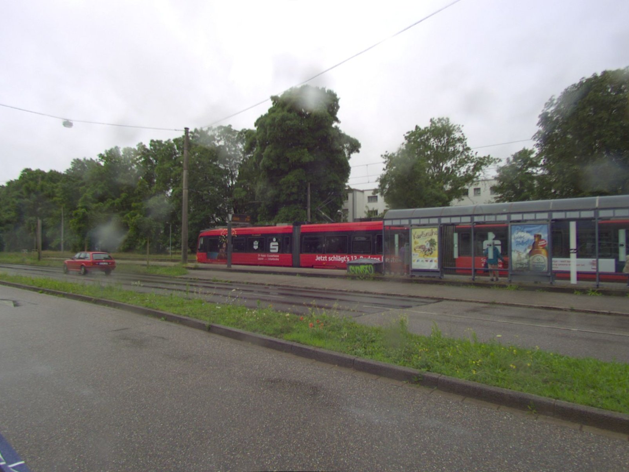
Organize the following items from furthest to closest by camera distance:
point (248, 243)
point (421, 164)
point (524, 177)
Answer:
point (524, 177) > point (421, 164) > point (248, 243)

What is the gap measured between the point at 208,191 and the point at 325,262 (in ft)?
78.4

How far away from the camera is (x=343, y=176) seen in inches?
1880

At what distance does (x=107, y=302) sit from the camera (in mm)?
9392

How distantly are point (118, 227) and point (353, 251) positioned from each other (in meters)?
54.6

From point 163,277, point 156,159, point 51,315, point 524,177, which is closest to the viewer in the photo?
point 51,315

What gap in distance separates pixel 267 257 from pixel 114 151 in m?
51.7

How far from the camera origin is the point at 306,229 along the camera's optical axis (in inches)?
1116

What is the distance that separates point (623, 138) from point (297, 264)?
3285 cm

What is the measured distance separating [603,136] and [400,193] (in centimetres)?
1958

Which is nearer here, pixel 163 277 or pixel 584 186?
pixel 163 277

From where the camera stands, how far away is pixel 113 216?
2464 inches

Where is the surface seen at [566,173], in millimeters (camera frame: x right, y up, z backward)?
(25187, 6060, -40631)

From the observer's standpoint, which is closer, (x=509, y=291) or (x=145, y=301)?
(x=145, y=301)

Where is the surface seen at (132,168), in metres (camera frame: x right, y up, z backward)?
(-33.19, 11.94, -69.79)

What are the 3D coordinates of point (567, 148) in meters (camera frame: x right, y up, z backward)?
(25.54, 8.62, -41.09)

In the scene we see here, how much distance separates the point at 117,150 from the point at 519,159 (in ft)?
211

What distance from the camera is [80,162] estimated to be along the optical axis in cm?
7182

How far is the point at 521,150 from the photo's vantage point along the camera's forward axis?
56.2 metres

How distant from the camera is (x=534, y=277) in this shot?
47.7 ft

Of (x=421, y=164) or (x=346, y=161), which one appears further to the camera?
(x=421, y=164)

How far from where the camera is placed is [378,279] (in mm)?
17886

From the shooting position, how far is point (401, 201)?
163 ft
